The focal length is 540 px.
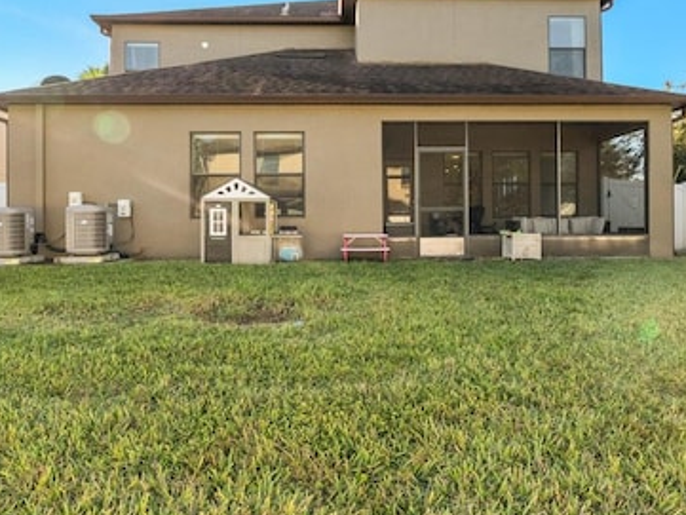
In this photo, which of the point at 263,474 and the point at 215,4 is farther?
the point at 215,4

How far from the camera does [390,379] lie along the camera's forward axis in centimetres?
329

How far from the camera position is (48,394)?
314cm

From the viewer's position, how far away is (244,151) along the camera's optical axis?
10072 millimetres

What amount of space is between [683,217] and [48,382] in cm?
1380

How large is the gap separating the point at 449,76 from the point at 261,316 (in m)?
7.74

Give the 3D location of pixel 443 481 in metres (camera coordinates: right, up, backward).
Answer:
(0.39, -0.84, -2.15)

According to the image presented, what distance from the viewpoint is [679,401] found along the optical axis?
2868 millimetres

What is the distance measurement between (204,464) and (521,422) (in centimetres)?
146

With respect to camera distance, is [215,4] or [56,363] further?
[215,4]

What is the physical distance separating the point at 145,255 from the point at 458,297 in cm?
648

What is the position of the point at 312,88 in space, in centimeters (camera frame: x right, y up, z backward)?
(-57, 321, -986)

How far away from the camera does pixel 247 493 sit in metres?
2.09

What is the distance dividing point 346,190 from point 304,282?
11.4ft

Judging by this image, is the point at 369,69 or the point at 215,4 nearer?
the point at 369,69

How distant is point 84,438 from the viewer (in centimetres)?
256

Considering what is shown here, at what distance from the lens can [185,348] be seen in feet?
13.1

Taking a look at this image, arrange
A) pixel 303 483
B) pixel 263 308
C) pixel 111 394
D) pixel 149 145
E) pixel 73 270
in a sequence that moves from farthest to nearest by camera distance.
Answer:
1. pixel 149 145
2. pixel 73 270
3. pixel 263 308
4. pixel 111 394
5. pixel 303 483

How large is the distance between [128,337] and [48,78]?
12.5 m

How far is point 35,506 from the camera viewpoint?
2.02 meters

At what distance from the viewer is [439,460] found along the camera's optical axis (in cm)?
230

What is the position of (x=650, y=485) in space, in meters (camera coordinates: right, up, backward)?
(1.16, -0.85, -2.10)

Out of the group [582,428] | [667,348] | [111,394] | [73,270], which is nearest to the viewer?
[582,428]
